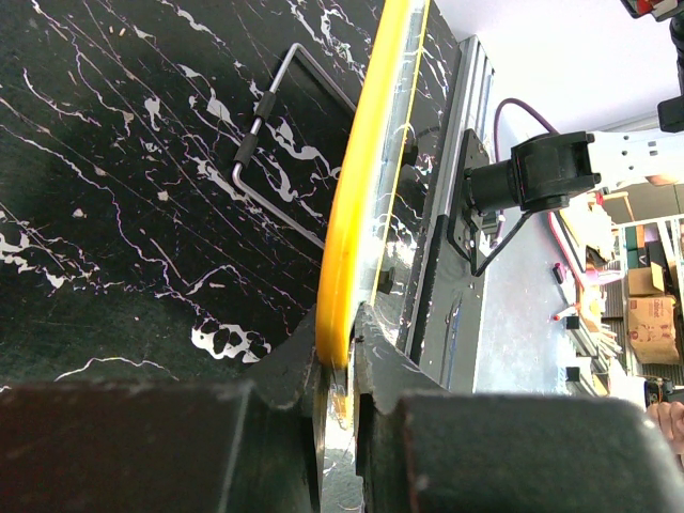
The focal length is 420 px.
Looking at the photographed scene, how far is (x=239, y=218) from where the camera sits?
29.3 cm

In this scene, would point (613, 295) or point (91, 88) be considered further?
point (613, 295)

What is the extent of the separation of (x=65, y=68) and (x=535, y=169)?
0.46m

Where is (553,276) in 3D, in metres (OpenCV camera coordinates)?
(0.424, 0.032, 0.838)

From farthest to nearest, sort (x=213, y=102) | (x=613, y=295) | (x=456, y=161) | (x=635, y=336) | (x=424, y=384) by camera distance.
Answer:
(x=613, y=295)
(x=635, y=336)
(x=456, y=161)
(x=213, y=102)
(x=424, y=384)

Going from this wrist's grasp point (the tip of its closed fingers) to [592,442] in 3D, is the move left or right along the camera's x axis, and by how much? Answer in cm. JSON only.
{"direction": "right", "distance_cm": 2.1}

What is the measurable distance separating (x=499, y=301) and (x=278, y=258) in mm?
413

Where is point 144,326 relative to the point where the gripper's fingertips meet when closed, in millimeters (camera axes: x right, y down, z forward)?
(-110, 18, 85)

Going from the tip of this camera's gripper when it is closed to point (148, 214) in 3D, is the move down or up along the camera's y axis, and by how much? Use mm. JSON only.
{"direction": "up", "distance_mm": 46}

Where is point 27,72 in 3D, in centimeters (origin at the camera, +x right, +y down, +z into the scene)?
(-16.0, -9.5, 20.9)

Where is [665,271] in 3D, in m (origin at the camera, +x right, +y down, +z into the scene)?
(2.745, 0.100, 3.514)

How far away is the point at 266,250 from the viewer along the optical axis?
307mm

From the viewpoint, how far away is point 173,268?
0.826 feet

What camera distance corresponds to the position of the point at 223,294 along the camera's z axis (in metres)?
0.28

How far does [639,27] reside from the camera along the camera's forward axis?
0.65 metres

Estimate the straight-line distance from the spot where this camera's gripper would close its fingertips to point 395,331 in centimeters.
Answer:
27.7

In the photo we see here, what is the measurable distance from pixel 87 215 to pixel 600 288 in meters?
3.45

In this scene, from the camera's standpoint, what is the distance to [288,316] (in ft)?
1.03

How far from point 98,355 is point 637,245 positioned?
4.54 metres

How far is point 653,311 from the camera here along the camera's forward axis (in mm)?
3284

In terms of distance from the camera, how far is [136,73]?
251 millimetres

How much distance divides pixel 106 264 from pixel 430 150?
40.8cm

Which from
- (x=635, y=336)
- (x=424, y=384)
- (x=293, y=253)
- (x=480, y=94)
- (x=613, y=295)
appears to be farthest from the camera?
(x=613, y=295)

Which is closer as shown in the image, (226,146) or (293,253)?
(226,146)

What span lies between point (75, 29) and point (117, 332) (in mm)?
170

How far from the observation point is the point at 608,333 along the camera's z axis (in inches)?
135.18
